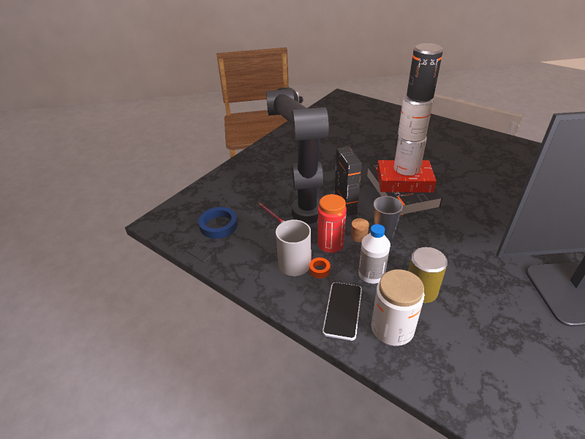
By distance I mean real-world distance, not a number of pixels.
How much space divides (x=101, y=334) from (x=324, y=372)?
3.559 feet

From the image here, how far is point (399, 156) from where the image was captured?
45.15 inches

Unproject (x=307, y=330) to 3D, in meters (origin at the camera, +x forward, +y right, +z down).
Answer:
(0.889, 0.032, 0.236)

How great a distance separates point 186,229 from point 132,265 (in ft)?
4.50

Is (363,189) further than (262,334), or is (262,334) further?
(262,334)

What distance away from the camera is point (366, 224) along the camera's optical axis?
1.07 m

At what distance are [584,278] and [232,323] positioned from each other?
1507 mm

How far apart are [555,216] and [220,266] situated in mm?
725

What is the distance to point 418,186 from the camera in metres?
1.17

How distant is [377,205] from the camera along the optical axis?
106.8cm

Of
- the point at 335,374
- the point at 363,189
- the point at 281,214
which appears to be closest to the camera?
the point at 281,214

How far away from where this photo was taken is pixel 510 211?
3.813ft

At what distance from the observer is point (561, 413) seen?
2.435 feet

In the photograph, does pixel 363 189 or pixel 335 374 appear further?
pixel 335 374

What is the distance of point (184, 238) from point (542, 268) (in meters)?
0.89

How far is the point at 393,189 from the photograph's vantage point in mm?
1179

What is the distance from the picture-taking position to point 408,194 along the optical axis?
3.851 feet

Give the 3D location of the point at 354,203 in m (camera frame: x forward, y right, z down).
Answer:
(1.141, 0.169, -0.045)

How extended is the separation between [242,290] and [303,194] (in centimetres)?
30.2

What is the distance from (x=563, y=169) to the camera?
2.307 feet

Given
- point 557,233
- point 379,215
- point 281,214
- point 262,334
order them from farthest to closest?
1. point 262,334
2. point 281,214
3. point 379,215
4. point 557,233

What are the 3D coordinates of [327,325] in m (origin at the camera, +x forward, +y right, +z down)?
(0.886, 0.074, 0.225)
